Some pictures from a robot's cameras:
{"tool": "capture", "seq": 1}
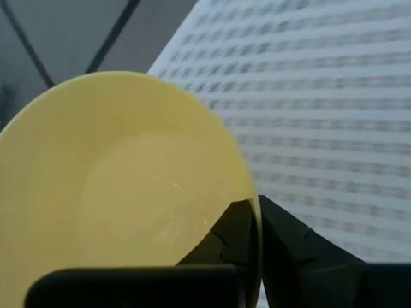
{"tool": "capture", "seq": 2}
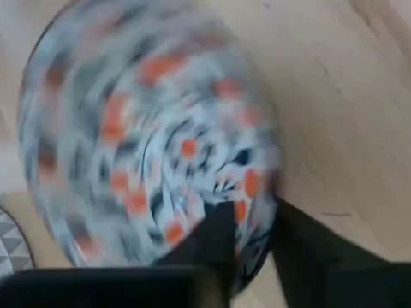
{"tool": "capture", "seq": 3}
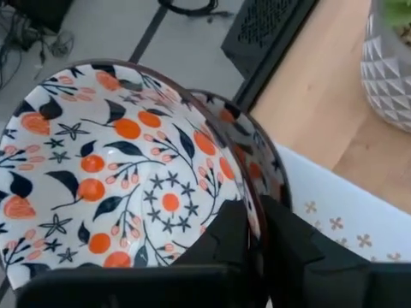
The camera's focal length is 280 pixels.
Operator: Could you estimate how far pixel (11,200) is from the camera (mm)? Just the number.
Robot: 145
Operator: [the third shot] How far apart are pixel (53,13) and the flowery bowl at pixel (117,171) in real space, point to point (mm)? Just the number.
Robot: 2192
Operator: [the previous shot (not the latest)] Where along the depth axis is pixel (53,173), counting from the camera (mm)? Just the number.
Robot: 144
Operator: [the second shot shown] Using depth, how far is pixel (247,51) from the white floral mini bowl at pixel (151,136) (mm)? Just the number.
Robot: 60
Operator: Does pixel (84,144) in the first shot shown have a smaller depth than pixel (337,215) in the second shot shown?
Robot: nope
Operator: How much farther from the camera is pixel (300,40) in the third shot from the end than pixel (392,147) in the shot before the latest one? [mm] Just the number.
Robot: 45
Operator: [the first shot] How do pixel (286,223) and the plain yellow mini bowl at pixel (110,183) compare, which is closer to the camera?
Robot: pixel (286,223)
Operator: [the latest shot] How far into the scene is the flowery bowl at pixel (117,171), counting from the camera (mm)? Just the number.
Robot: 156
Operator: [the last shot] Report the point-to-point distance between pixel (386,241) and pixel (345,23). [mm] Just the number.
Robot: 253
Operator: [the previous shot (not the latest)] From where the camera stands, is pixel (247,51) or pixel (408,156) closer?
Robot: pixel (408,156)
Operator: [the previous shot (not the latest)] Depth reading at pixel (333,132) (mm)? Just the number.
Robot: 115
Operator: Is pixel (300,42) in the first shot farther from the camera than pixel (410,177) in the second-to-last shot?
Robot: yep
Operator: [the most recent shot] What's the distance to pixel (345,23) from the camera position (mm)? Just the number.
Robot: 293
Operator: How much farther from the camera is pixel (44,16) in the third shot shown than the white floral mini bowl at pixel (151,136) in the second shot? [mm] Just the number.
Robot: 1734
